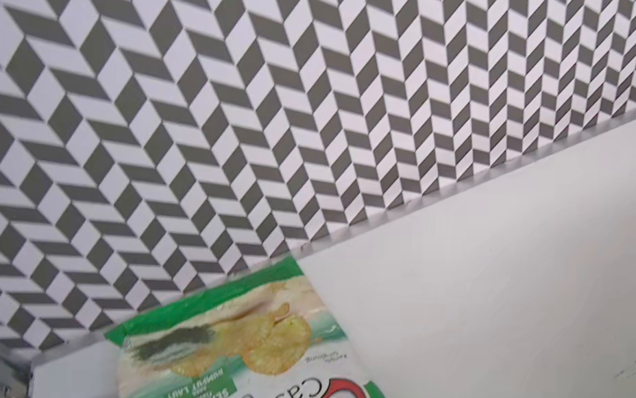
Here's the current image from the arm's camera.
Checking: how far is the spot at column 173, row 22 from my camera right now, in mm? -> about 439 millimeters
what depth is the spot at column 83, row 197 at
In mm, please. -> about 501 millimeters
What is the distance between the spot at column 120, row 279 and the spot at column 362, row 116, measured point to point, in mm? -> about 309 millimeters
